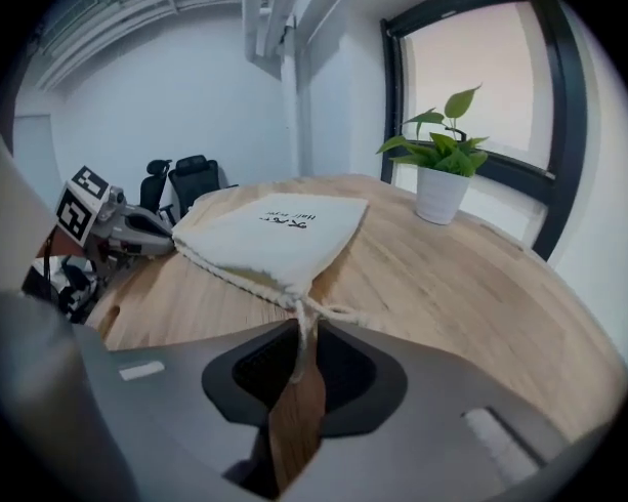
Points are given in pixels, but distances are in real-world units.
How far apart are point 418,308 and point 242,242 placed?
0.714 feet

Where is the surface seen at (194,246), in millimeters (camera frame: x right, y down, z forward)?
(-178, -6, 196)

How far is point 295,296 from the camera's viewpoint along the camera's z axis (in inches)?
5.10

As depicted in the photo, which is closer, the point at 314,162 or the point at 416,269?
the point at 416,269

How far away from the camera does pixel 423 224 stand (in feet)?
0.823

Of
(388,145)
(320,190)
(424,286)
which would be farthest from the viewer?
(320,190)

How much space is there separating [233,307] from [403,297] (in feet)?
0.510

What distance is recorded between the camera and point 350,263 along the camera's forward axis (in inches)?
6.87

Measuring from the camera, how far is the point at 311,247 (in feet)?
0.545

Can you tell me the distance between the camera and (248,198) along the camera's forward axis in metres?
0.425

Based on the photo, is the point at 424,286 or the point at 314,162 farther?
the point at 314,162

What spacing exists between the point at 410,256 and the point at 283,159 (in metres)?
1.861

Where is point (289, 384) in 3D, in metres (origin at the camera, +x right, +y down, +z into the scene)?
(-0.018, 0.102, 0.097)

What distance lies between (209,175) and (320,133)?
1.188 m

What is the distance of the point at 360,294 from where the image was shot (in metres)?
0.138

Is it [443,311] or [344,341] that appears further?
[443,311]

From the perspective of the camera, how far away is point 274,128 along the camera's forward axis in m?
1.404

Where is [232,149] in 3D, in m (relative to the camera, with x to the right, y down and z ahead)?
(-0.891, -1.109, 1.380)

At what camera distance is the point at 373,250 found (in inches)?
7.63

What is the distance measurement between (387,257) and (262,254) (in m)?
0.147

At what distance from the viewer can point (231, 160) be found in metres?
1.442

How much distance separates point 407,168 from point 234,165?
168.0 centimetres

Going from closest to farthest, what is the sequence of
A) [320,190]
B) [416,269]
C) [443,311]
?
[443,311], [416,269], [320,190]
